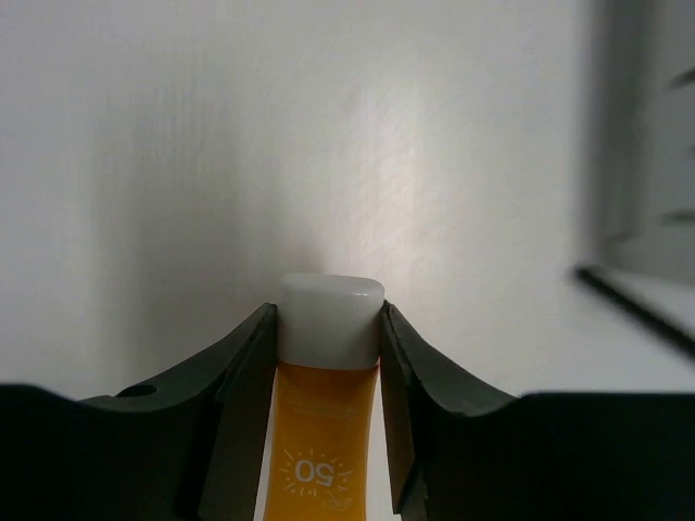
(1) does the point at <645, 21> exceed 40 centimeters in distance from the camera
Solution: no
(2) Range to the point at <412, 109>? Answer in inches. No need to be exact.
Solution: 9
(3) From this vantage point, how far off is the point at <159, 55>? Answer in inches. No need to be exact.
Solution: 8
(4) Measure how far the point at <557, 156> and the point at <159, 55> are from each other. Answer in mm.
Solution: 216
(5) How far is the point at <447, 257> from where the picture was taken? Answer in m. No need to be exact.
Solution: 0.24
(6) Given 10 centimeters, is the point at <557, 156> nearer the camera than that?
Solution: no
